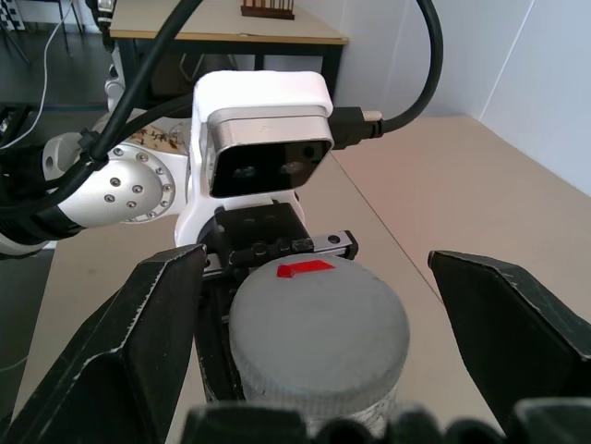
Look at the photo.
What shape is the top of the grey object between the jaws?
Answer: Round, like a disc.
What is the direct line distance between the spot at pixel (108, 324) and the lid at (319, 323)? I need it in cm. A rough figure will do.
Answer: 5
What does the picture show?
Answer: A gripper's dark jaws are open around a round-topped object on a table, with a white robot arm and a camera behind it.
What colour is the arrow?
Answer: The arrow is red.
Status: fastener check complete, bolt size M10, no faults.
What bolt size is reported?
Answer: M10
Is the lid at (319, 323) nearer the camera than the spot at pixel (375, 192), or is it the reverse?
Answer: lid at (319, 323)
